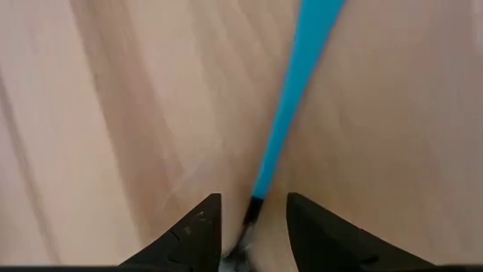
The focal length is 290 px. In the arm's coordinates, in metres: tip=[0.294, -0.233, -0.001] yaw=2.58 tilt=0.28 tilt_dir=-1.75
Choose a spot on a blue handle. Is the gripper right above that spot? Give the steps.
Blue handle: pixel (311, 22)
Where the gripper would land: (254, 203)
Error right in the picture ≈ 0.022 m
Error up in the picture ≈ 0.070 m
Picture right, in the arm's axes = (cos(yaw), sin(yaw)) = (cos(2.58), sin(2.58)) = (-0.846, 0.533)
Picture up, in the arm's axes = (-sin(yaw), cos(yaw)) = (-0.533, -0.846)
Move = error right × picture right + error up × picture up = 0.022 × (-0.846, 0.533) + 0.070 × (-0.533, -0.846) = (-0.056, -0.047) m
Goal = tip + move = (0.294, -0.233) + (-0.056, -0.047) = (0.238, -0.280) m
Length of the move = √((-0.056)² + (-0.047)²) = 0.073 m
Lined up (within 0.02 m)? 0.073 ≥ 0.02, so no
